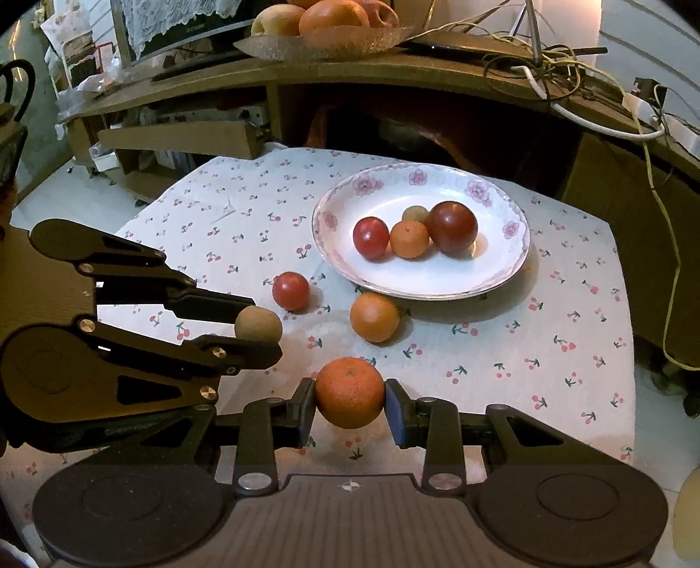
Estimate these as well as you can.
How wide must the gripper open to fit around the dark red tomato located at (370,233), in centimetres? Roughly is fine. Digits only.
3

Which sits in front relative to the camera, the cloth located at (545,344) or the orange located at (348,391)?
orange

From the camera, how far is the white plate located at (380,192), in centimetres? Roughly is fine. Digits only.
31

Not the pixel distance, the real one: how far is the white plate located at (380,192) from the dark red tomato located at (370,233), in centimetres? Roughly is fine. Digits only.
8

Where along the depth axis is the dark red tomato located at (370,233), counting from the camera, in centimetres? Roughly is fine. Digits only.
25

